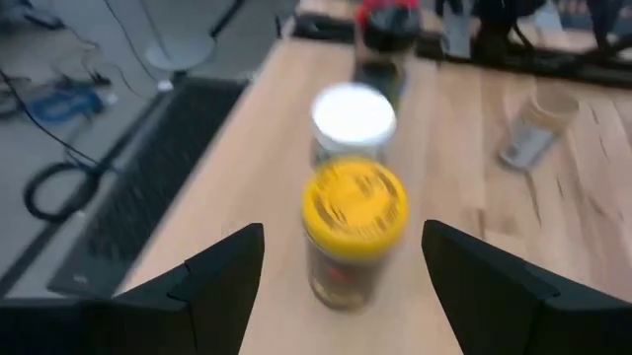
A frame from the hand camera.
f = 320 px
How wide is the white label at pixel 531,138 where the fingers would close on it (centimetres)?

That'd be about 4.2 cm.

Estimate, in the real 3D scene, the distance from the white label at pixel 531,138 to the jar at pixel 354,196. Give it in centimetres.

Looks like 38.1 cm.

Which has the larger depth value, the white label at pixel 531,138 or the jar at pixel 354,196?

Looks like the white label.

